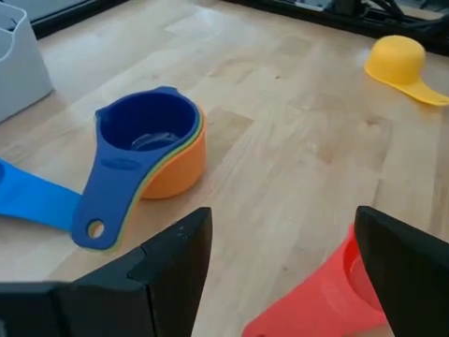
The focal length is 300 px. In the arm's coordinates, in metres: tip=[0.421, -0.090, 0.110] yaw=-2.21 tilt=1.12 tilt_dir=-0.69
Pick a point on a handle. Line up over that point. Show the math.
Handle: at (300, 307)
Going straight down, the gripper lands at: (254, 321)
Offset right in the image ≈ 0.026 m
Offset up in the image ≈ 0.005 m
Image right, in the arm's axes = (cos(yaw), sin(yaw)) = (cos(-2.21), sin(-2.21)) = (-0.597, -0.803)
Image up, in the arm's axes = (-sin(yaw), cos(yaw)) = (0.803, -0.597)
Move = offset right × image right + offset up × image up = 0.026 × (-0.597, -0.803) + 0.005 × (0.803, -0.597) = (-0.012, -0.024) m
Goal = tip + move = (0.421, -0.090) + (-0.012, -0.024) = (0.409, -0.114) m
Length of the move = √((-0.012)² + (-0.024)²) = 0.027 m
Already lined up (within 0.02 m)? 0.027 ≥ 0.02, so no
